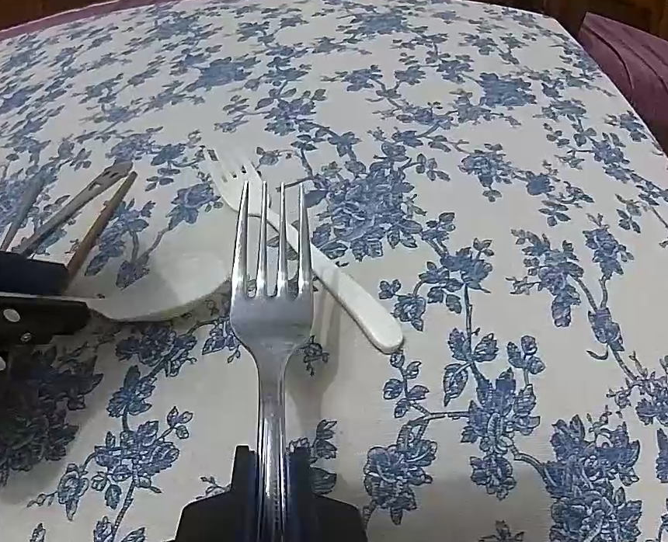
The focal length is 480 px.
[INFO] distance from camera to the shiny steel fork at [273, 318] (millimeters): 149
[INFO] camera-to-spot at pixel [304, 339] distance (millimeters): 149
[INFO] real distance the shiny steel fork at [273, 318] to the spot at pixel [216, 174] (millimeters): 152
